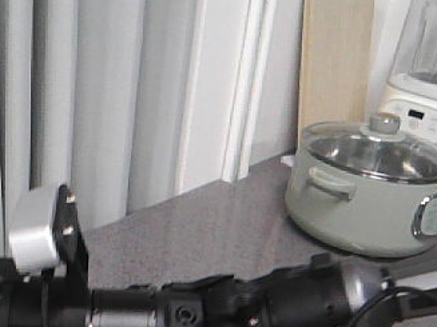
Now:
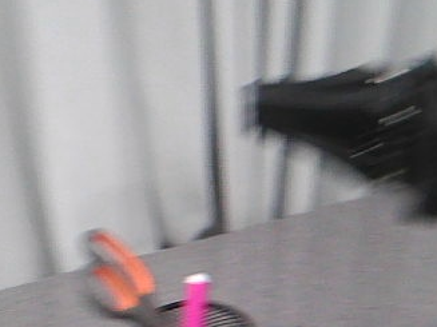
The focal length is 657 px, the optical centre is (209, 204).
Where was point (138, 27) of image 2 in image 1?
out of view
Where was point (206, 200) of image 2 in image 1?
out of view
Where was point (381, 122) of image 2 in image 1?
moved
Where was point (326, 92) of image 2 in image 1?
moved
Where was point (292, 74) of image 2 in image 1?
[31, 106]
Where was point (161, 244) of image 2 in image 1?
out of view
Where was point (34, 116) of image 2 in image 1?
out of view
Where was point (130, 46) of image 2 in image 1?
out of view
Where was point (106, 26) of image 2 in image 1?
out of view
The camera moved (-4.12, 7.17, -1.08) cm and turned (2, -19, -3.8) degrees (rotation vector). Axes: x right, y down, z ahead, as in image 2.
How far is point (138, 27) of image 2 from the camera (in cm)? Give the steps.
In image 1: out of view, so can't triangulate
Depth: about 69.5 cm
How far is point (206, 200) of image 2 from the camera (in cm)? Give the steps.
In image 1: out of view, so can't triangulate
Depth: about 84.9 cm
